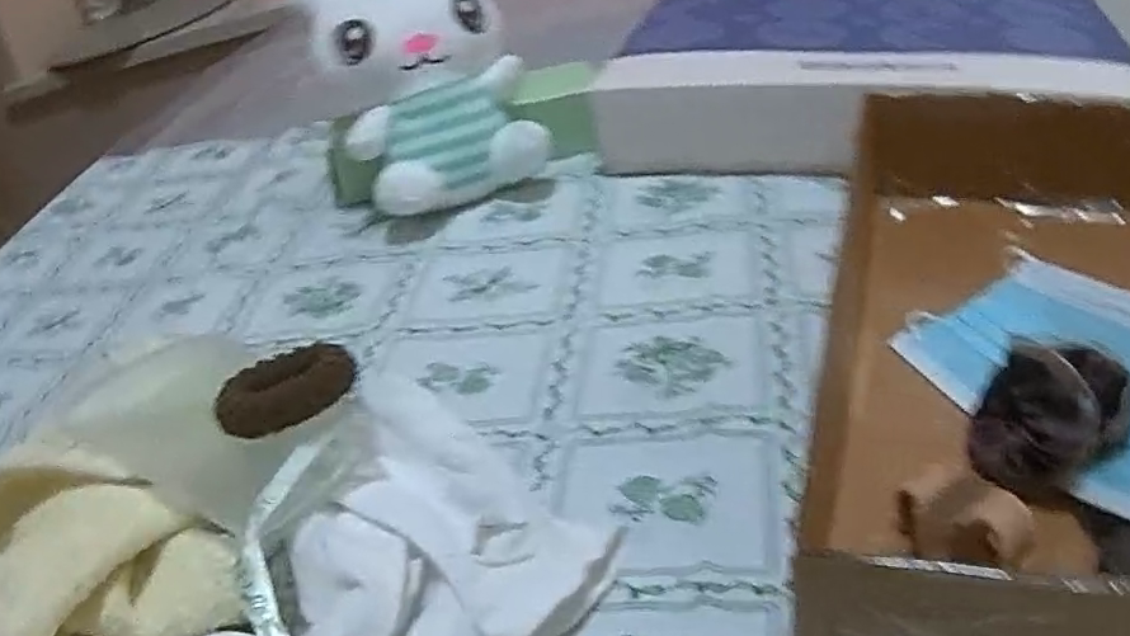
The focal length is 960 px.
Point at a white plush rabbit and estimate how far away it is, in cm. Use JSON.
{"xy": [408, 52], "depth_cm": 53.9}
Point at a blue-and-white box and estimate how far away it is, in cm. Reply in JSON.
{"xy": [739, 70], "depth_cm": 52.6}
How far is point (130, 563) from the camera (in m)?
0.327
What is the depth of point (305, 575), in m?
0.306
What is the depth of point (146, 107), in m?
1.558
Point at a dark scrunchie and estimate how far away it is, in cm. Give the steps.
Location: (281, 391)
Edge pixels: (216, 417), (354, 364)
Span in the image = √((354 − 216)² + (417 − 364)²) = 148 px
True span ≈ 5.3 cm
Depth = focal length × true span ÷ span in the image = 960 × 5.3 ÷ 148 = 34.4 cm
